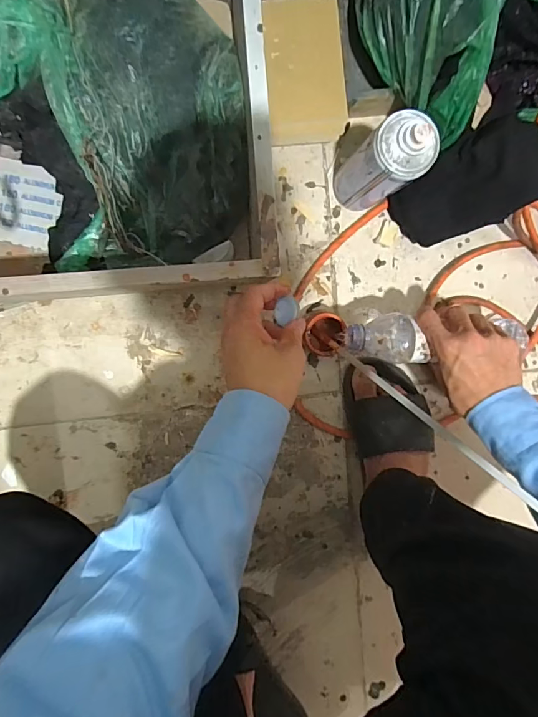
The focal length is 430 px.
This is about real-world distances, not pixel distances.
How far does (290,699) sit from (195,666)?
17.32 inches

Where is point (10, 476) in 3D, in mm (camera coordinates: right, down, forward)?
(-338, 153, 569)

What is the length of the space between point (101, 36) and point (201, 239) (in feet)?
0.749

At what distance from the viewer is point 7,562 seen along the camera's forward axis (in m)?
0.296

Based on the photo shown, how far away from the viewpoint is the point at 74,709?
235 mm

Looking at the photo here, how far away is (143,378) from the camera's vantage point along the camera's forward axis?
567 millimetres

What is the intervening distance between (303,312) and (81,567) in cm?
38.8

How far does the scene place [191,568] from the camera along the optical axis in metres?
0.278

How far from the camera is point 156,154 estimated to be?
18.14 inches

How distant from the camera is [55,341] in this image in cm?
54.6

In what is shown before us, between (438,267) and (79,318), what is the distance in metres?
0.483

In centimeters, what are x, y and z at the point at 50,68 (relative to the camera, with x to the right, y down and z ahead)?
(-23.1, -30.6, 43.6)

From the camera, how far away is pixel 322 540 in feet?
2.058

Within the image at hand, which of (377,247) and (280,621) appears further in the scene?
(280,621)

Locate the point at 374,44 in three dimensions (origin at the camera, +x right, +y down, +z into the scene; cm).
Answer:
(12.0, -35.6, 47.5)

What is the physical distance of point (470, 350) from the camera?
1.435ft

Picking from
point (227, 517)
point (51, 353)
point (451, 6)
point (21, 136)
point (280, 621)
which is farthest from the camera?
point (280, 621)

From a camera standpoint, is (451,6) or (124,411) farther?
(124,411)

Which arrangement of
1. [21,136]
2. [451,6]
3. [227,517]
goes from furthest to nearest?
[21,136] > [451,6] > [227,517]

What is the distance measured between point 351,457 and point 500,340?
0.264 metres

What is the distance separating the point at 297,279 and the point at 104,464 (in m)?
0.353

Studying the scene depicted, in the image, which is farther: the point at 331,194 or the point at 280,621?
the point at 280,621

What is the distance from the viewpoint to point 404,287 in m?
0.594
